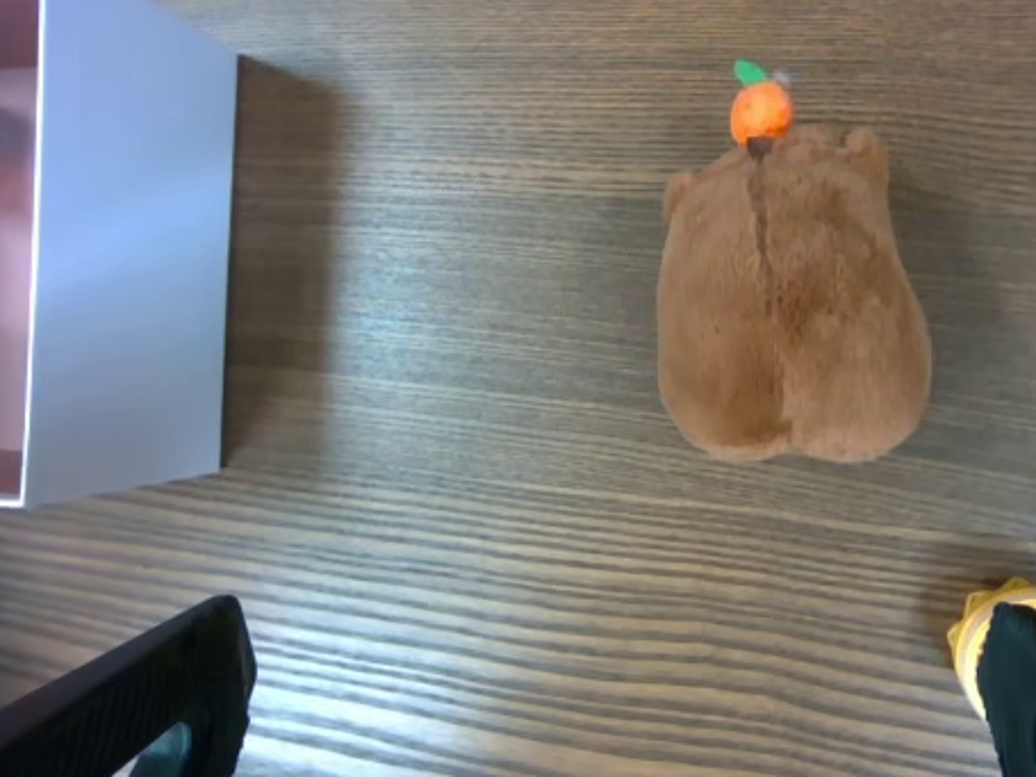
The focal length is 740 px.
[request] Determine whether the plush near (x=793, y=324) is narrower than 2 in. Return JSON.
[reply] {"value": false}
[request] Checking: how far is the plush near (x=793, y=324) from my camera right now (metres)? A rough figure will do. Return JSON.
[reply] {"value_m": 0.20}
